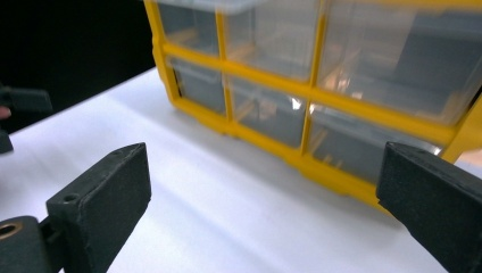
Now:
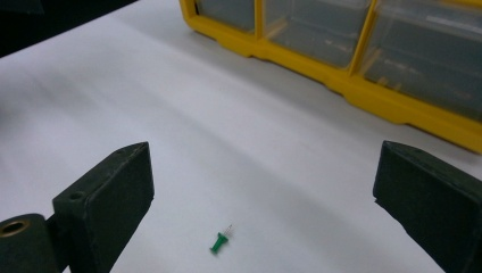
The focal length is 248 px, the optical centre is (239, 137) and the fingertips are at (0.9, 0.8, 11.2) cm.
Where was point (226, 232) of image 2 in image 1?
out of view
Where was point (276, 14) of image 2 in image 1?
[242, 101]
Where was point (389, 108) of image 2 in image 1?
[334, 182]
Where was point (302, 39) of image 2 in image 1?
[264, 123]
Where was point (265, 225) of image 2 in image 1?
out of view
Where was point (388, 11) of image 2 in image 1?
[318, 117]
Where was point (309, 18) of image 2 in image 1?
[267, 109]
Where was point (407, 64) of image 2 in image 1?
[344, 149]
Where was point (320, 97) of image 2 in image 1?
[280, 171]
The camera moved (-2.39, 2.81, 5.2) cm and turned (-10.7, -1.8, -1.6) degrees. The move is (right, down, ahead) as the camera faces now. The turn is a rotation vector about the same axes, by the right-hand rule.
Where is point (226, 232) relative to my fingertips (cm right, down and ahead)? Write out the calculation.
Same point in image 1: out of view, so can't triangulate
Depth: about 17.9 cm
Right of the camera = (x - centre x) * depth / focal length = (226 - 239) * 17.9 / 248 = -0.9 cm
Down from the camera = (y - centre y) * depth / focal length = (232 - 137) * 17.9 / 248 = 6.9 cm
From the fingertips = (right, down, depth) - fingertips = (-0.9, 6.9, 17.9) - (0.9, 0.8, 11.2) = (-1.8, 6.1, 6.7) cm
Would closing now pinch that exact spot? no
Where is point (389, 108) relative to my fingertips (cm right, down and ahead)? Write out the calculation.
Same point in image 1: (334, 182)
Lens distortion: small
Without the rotation = (334, 182) rotated by (10.7, 1.8, 1.6) degrees = (341, 138)
Shift in x = 341 - 389 = -48 px
Pixels from centre = 341 - 239 = 102 px
Depth = (focal length * move right - pixels from centre * move ahead) / shift = (248 * (-2.39) - 102 * 5.2) / (-48) = (-592.72 - 530.4) / (-48) = -1123.12 / (-48) = 23.4 cm
Right of the camera = (x - centre x) * depth / focal length = (389 - 239) * 23.4 / 248 = 14.2 cm
Down from the camera = (y - centre y) * depth / focal length = (108 - 137) * 23.4 / 248 = -2.7 cm
From the fingertips = (right, down, depth) - fingertips = (14.2, -2.7, 23.4) - (0.9, 0.8, 11.2) = (13.3, -3.5, 12.2) cm
Would closing now pinch that exact spot? no
